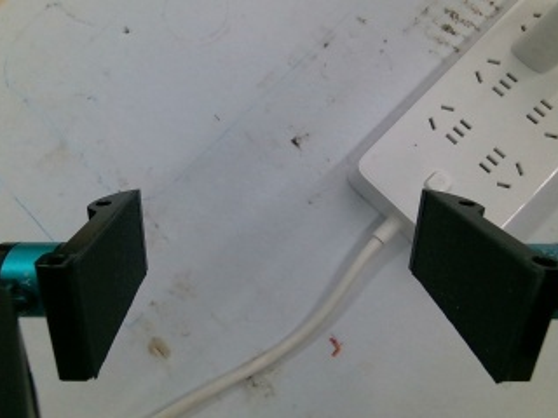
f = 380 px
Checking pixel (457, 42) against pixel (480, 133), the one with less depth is pixel (480, 133).
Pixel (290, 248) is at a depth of 251 mm.
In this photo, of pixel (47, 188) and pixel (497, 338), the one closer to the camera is pixel (497, 338).
